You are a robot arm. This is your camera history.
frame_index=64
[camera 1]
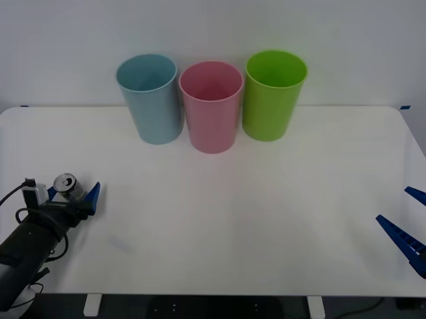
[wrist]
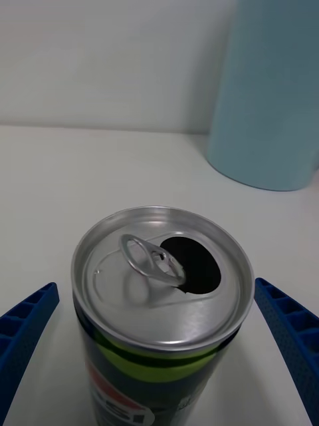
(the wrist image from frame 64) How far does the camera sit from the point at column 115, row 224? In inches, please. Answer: 3.5 inches.
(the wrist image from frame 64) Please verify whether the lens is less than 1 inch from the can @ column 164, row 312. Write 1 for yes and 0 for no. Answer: 0
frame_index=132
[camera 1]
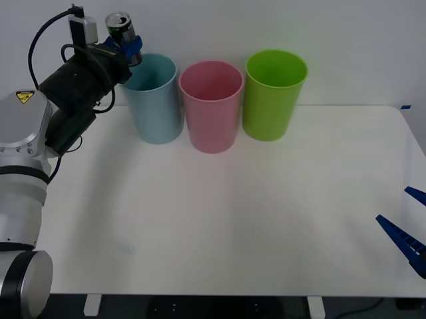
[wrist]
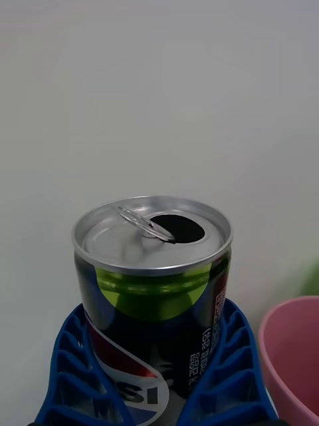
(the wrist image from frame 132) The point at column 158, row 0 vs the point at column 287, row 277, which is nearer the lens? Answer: The point at column 158, row 0.
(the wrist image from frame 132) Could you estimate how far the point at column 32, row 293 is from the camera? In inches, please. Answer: 9.1 inches.
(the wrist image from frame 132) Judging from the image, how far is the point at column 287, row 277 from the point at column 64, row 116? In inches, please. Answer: 13.4 inches.
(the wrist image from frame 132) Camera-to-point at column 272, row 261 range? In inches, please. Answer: 13.4 inches.
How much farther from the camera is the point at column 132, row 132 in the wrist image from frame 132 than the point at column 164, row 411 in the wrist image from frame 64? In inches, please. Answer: 5.6 inches.
